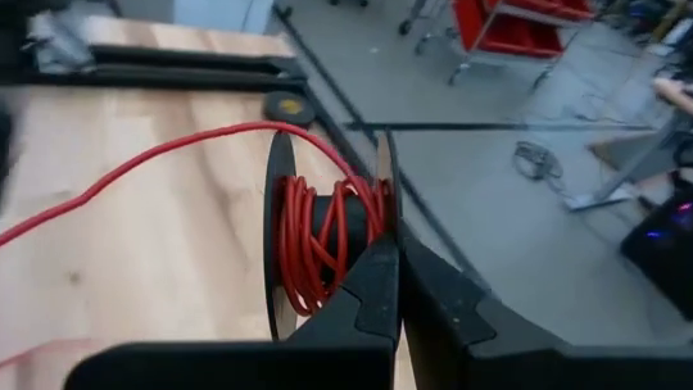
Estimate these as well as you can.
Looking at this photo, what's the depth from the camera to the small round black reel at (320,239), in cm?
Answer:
about 11.8 centimeters
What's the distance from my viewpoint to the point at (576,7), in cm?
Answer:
about 311.9 centimeters
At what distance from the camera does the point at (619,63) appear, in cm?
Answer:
about 524.4 centimeters
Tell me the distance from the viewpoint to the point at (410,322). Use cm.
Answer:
about 8.9 centimeters
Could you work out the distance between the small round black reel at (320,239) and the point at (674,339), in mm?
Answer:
about 2374 millimeters
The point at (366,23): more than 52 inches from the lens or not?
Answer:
yes
